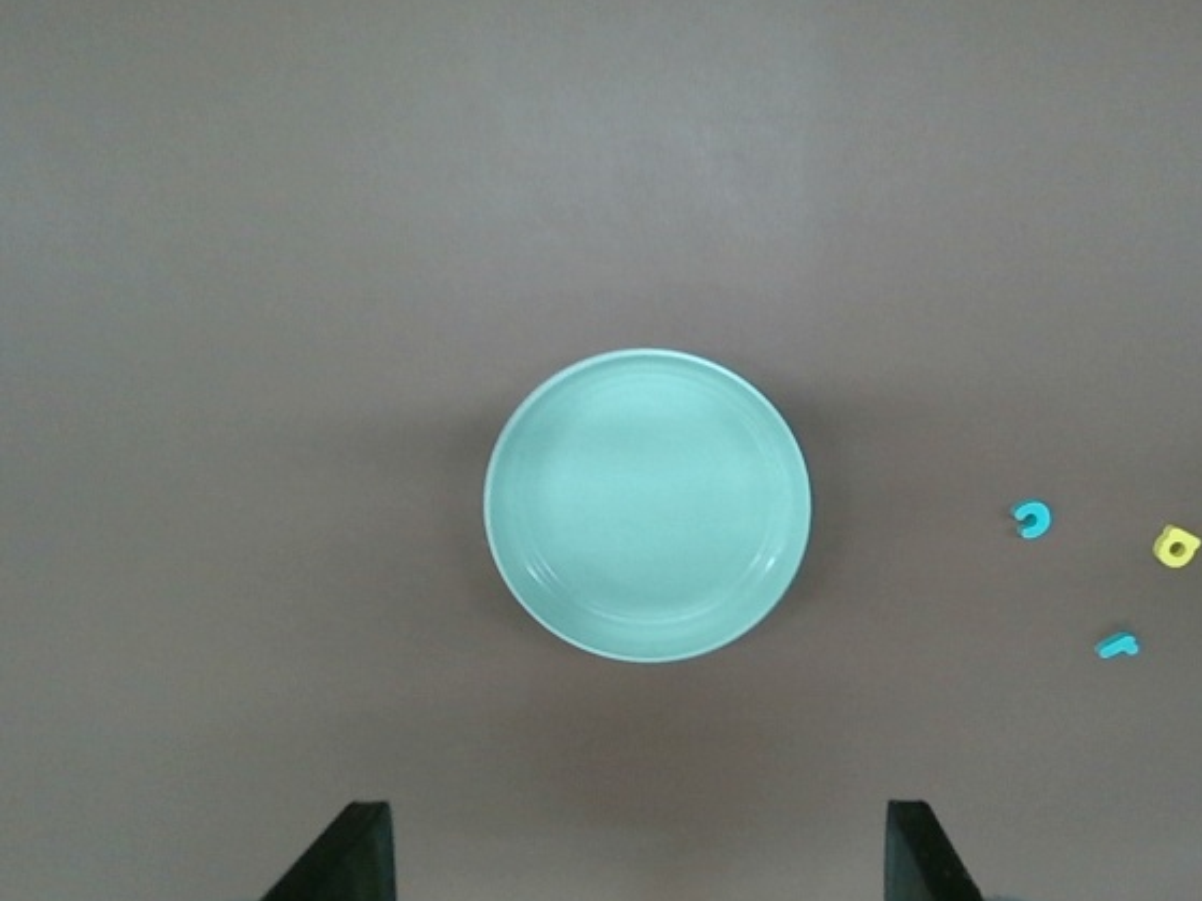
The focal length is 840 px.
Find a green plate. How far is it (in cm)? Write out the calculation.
Location: (648, 504)
Opposite edges: (484, 505), (809, 505)
Span in the image = 809 - 484 = 325 px
Actual span ≈ 19.7 cm
Depth = focal length × actual span / span in the image = 840 × 19.7 / 325 = 50.9 cm
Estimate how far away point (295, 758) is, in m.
0.57
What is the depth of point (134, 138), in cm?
46.0
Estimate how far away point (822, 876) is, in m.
0.61
